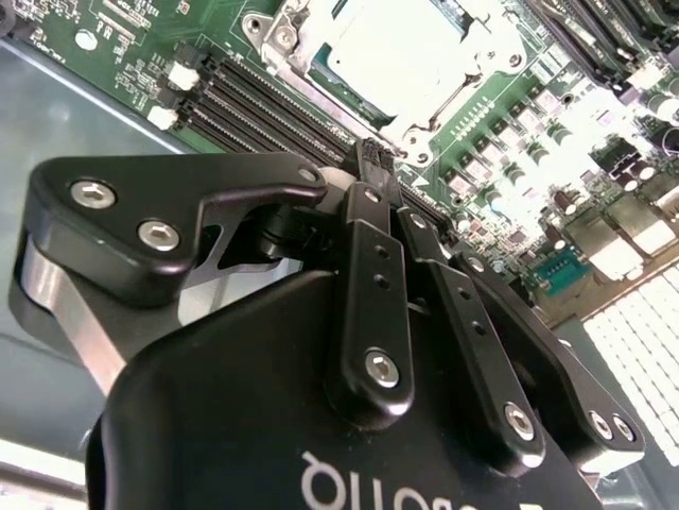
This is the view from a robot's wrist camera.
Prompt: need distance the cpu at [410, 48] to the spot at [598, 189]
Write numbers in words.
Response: one hundred twenty-seven millimetres

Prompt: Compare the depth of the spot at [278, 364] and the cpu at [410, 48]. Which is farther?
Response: the cpu at [410, 48]

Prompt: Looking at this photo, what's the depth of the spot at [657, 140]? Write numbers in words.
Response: one hundred ninety-eight millimetres

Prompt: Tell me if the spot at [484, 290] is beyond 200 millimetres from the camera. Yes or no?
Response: no

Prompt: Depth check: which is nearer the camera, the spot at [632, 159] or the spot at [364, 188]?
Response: the spot at [364, 188]

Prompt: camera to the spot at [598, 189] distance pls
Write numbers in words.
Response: two hundred seventeen millimetres

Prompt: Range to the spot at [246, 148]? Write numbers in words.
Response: two hundred one millimetres

